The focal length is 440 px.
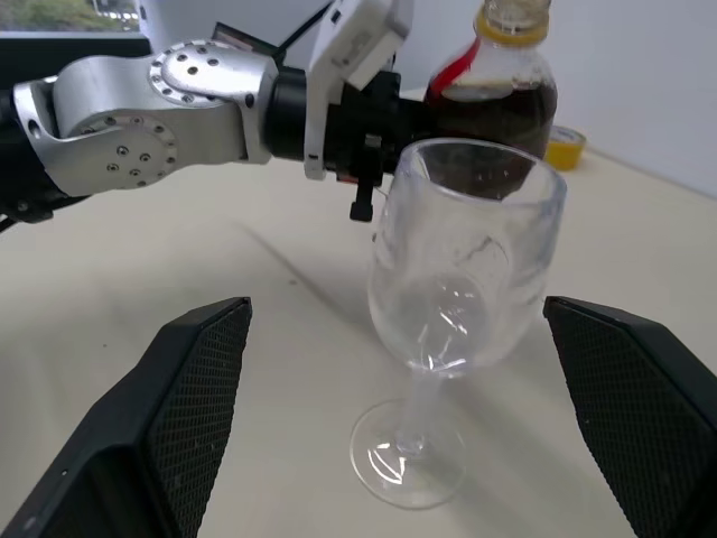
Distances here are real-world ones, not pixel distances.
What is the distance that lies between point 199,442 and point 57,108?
248 millimetres

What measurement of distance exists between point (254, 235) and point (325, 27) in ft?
0.819

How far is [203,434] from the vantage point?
0.073 m

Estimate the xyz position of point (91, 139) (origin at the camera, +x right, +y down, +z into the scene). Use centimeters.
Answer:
(-14.1, -6.9, 23.4)

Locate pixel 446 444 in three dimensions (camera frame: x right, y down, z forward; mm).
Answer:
(56, 105, 262)

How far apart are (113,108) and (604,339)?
24.6 cm

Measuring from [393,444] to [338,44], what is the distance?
21.8 centimetres

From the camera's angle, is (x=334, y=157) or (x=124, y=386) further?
(x=334, y=157)

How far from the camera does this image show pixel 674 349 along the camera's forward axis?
71 mm

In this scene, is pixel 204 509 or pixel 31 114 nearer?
pixel 204 509

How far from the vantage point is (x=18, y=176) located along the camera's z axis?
238 mm

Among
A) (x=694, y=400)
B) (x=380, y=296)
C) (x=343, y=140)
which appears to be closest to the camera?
(x=694, y=400)

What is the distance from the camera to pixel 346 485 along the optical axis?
239mm

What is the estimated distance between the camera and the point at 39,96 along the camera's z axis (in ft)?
0.785

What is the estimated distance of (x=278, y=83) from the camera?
0.259m

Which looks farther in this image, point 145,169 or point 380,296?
point 145,169

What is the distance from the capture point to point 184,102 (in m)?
0.240

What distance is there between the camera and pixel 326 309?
1.158 ft

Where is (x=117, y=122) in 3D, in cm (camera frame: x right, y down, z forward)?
(-12.6, -7.8, 23.4)

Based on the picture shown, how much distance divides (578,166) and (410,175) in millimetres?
604

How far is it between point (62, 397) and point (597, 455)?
0.299 meters

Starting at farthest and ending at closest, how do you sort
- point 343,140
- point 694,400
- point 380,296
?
point 343,140 → point 380,296 → point 694,400

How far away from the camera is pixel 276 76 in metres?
0.262
